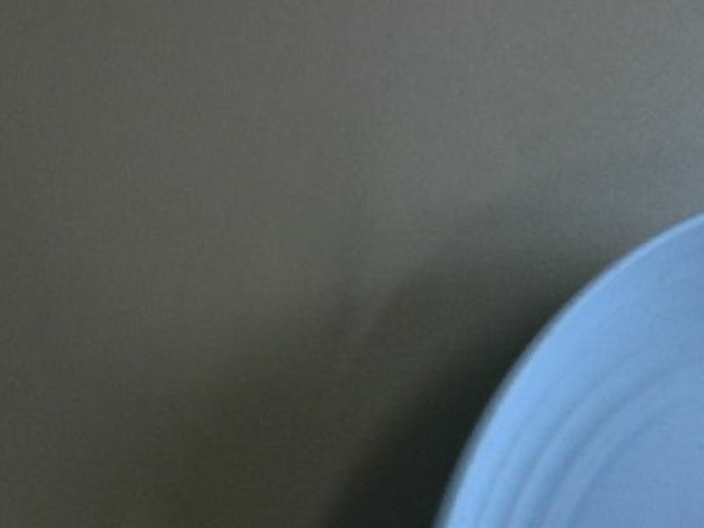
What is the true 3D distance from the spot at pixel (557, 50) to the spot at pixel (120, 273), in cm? 12.1 centimeters
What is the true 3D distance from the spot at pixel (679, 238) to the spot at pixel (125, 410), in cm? 12.7 centimeters
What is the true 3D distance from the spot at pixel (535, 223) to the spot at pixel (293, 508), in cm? 9.0 centimeters
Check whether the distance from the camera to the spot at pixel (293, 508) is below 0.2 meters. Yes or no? Yes
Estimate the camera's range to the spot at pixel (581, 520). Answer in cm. 17.8 centimeters
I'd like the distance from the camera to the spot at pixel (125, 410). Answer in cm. 15.9 centimeters
